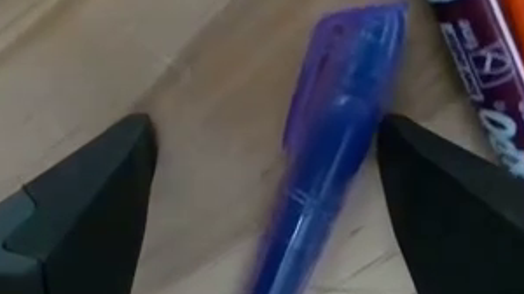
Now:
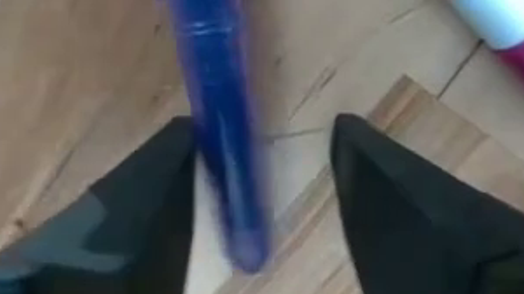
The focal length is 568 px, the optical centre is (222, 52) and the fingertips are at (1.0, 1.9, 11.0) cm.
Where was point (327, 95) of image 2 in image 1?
[387, 268]
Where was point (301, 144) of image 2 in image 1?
out of view
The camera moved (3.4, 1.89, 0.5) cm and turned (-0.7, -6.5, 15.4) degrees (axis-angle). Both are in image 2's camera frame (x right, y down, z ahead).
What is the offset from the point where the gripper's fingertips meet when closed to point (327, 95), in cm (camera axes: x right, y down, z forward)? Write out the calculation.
Same point in image 1: (387, 268)
Lens distortion: small
Corrected for the turn = (387, 268) rotated by (0.7, 6.5, -15.4) degrees = (512, 208)
Parallax in x = 512 - 327 = 185 px
Pixels from centre = 512 - 222 = 290 px
Depth = (focal length · move right - pixels from centre · move ahead) / parallax = (568 · 3.4 - 290 · 0.5) / 185 = (1931.2 - 145) / 185 = 1786.2 / 185 = 9.7 cm
Right of the camera = (x - centre x) · depth / focal length = (327 - 222) · 9.7 / 568 = 1.8 cm
Down from the camera = (y - centre y) · depth / focal length = (95 - 52) · 9.7 / 568 = 0.7 cm
From the fingertips = (right, down, depth) - fingertips = (1.8, 0.7, 9.7) - (1.0, 1.9, 11.0) = (0.8, -1.2, -1.3) cm
Would closing now pinch that exact spot? maybe
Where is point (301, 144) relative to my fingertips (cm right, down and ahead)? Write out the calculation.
Same point in image 1: out of view, so can't triangulate
Depth by eye ≈ 9.8 cm
Right of the camera = (x - centre x) · depth / focal length = (301 - 222) · 9.8 / 568 = 1.4 cm
Down from the camera = (y - centre y) · depth / focal length = (144 - 52) · 9.8 / 568 = 1.6 cm
From the fingertips = (right, down, depth) - fingertips = (1.4, 1.6, 9.8) - (1.0, 1.9, 11.0) = (0.4, -0.3, -1.2) cm
Would closing now pinch that exact spot? yes
